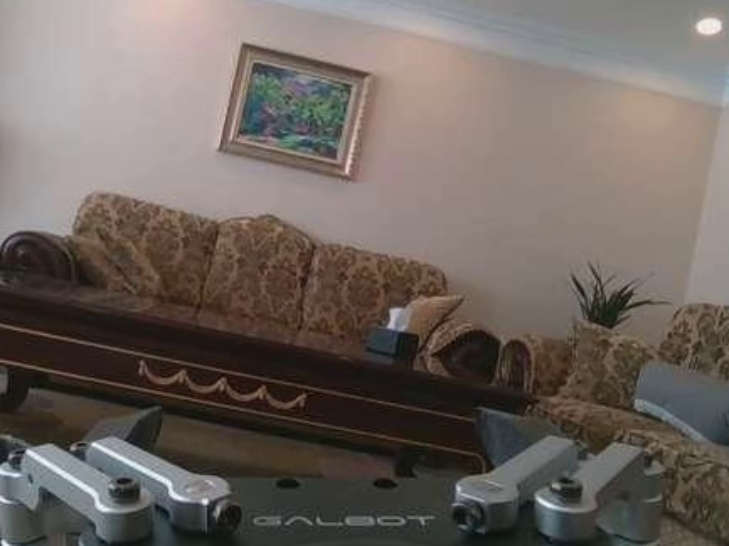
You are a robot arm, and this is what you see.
Question: distance camera the table @ <180, 356>
Report lengths in m. Number only.
Answer: 1.72

Question: What's the depth to the point at <61, 113> in m? Number only.
Answer: 3.65

Question: I want to know how far the point at <534, 49> is from the camera. Report lengths in m. Number only.
Answer: 4.17

